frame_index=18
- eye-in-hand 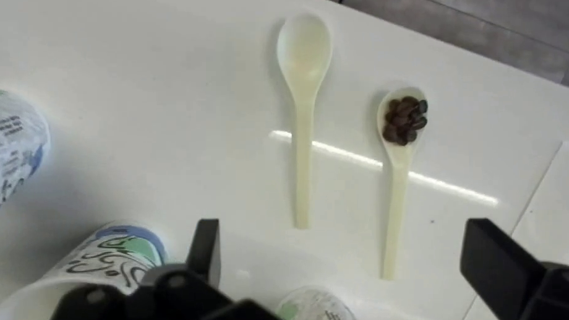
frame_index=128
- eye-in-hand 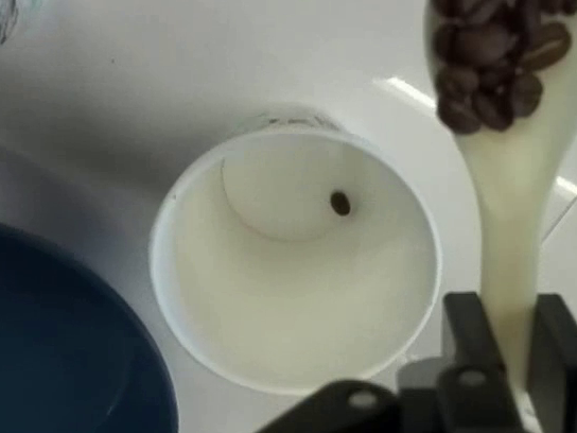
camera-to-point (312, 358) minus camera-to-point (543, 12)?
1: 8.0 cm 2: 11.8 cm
2
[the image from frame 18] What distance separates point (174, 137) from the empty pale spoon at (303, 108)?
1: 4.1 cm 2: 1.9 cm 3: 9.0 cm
3
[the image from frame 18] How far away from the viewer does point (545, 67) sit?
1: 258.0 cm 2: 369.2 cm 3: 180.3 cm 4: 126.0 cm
4
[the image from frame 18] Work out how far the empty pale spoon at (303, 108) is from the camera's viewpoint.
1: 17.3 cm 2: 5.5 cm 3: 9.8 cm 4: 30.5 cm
4
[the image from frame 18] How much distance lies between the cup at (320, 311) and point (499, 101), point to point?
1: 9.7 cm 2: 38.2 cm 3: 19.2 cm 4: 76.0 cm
3
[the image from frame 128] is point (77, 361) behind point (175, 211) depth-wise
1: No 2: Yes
2
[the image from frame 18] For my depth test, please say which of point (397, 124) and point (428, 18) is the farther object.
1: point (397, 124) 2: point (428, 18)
2
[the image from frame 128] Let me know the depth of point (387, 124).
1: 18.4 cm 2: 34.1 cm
2
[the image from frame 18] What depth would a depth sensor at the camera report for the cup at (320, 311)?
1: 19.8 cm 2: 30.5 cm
2
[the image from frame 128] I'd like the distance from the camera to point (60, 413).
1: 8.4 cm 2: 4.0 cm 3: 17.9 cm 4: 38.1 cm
4
